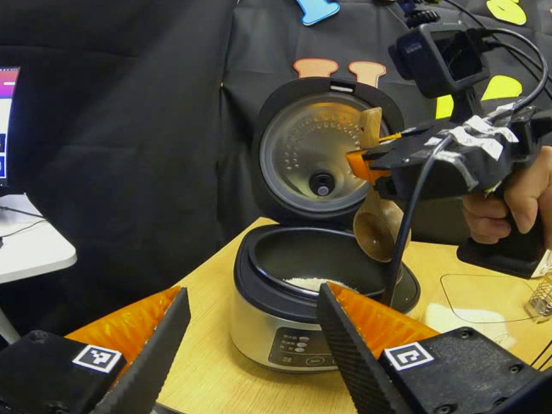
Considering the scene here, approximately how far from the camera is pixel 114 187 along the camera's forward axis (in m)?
0.755

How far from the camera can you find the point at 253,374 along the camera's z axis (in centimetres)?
30.1

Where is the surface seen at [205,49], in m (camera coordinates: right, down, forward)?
(-0.272, -0.697, 0.862)

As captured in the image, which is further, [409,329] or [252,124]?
[252,124]

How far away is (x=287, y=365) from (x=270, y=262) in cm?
16.5

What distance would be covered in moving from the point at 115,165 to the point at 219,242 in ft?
1.994

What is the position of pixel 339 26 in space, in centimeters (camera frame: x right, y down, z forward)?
(26.3, -77.1, 79.3)

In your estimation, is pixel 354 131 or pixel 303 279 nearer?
pixel 354 131

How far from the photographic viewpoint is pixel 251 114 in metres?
0.957

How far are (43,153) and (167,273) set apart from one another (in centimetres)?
70.8

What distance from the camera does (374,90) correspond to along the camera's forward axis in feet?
1.026

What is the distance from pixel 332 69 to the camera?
0.845 m

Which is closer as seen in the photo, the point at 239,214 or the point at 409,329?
the point at 409,329

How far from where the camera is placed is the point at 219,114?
3.347 feet

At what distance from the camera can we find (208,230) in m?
1.135

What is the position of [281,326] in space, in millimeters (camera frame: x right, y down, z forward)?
(6, 128, 231)

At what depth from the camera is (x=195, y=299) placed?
1.476ft

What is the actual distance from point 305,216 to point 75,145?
694mm

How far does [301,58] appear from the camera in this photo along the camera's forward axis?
893 millimetres

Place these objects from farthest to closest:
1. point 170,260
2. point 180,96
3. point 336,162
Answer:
point 170,260 → point 180,96 → point 336,162

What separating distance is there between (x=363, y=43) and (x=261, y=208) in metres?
0.826

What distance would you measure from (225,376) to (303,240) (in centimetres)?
25.6

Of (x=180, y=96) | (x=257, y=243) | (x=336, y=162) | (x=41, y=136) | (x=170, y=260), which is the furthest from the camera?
(x=170, y=260)
